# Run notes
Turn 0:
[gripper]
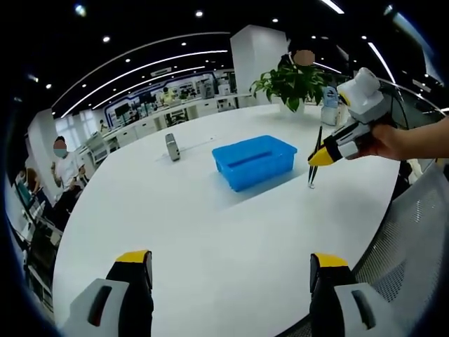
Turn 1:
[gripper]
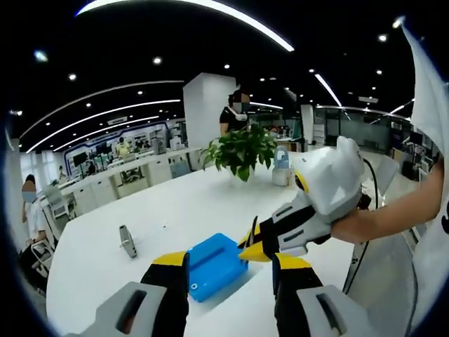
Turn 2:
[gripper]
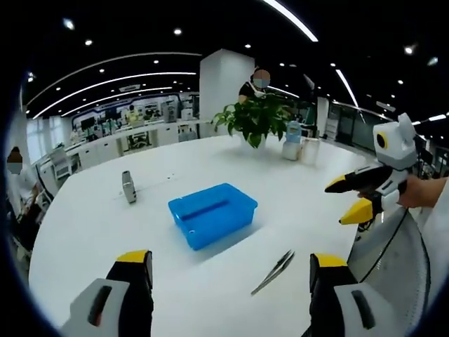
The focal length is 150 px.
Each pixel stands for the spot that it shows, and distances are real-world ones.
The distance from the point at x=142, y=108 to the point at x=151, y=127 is 2.794 metres.
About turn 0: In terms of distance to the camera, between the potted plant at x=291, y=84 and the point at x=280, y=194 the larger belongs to the potted plant at x=291, y=84.
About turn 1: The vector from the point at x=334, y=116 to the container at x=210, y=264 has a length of 6.180 metres.
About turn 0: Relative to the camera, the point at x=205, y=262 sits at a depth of 0.185 metres.
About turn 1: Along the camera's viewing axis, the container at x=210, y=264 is 0.343 metres out.
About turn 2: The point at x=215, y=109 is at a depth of 2.870 metres.
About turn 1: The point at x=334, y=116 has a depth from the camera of 4.263 metres.
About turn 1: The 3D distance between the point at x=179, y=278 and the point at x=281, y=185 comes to 0.756 metres.
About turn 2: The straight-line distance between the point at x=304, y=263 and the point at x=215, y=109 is 3.182 metres.
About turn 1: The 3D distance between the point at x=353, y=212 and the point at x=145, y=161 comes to 2.769 metres.
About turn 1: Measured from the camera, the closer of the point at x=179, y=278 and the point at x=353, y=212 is the point at x=179, y=278.
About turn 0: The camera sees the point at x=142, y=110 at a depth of 3.788 metres.
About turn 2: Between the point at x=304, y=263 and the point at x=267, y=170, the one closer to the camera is the point at x=304, y=263.
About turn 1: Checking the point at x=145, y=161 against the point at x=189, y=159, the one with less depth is the point at x=145, y=161.
